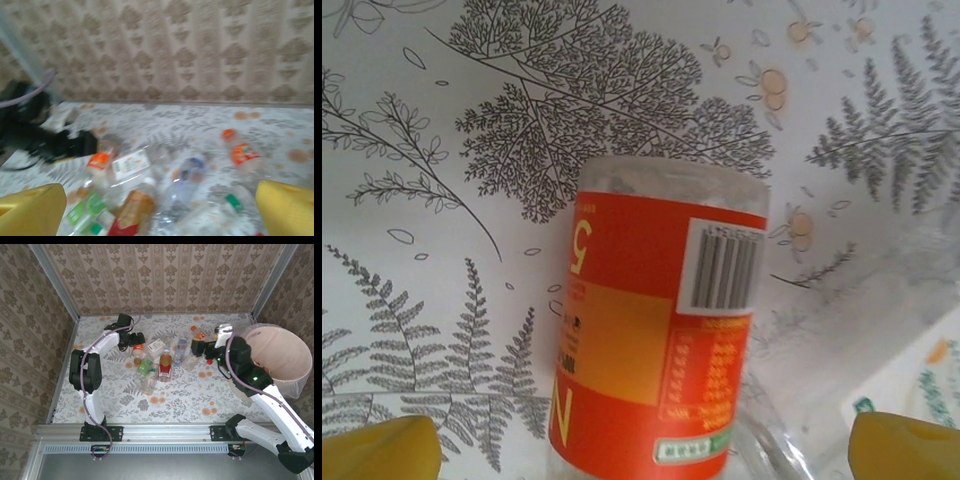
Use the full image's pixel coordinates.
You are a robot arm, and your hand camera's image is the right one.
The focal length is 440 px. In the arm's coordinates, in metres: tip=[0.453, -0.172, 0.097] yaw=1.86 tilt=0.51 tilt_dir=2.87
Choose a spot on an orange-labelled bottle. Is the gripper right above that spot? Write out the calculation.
Orange-labelled bottle: at (654, 329)
Where the gripper would land: (621, 406)
Offset right in the image: about 0.008 m
Offset up in the image: about 0.020 m
Image right, in the arm's axes = (cos(yaw), sin(yaw)) = (cos(1.86), sin(1.86)) = (-0.285, 0.958)
Image up, in the arm's axes = (-sin(yaw), cos(yaw)) = (-0.958, -0.285)
Move = offset right * image right + offset up * image up = 0.008 * (-0.285, 0.958) + 0.020 * (-0.958, -0.285) = (-0.021, 0.002) m
New position = tip + move = (0.453, -0.172) + (-0.021, 0.002) = (0.432, -0.170) m
Length of the move = sqrt((-0.021)^2 + 0.002^2) = 0.021 m
Lined up (within 0.02 m)? 0.021 >= 0.02, so no
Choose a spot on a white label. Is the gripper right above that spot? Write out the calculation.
White label: at (932, 392)
Where the gripper would land: (621, 406)
Offset right in the image: about 0.108 m
Offset up in the image: about -0.008 m (as if seen from straight overhead; perspective puts the point's pixel above the landing spot)
Image right, in the arm's axes = (cos(yaw), sin(yaw)) = (cos(1.86), sin(1.86)) = (-0.285, 0.958)
Image up, in the arm's axes = (-sin(yaw), cos(yaw)) = (-0.958, -0.285)
Move = offset right * image right + offset up * image up = 0.108 * (-0.285, 0.958) + (-0.008) * (-0.958, -0.285) = (-0.023, 0.106) m
New position = tip + move = (0.453, -0.172) + (-0.023, 0.106) = (0.430, -0.066) m
Length of the move = sqrt((-0.023)^2 + 0.106^2) = 0.108 m
Lined up (within 0.02 m)? 0.108 >= 0.02, so no
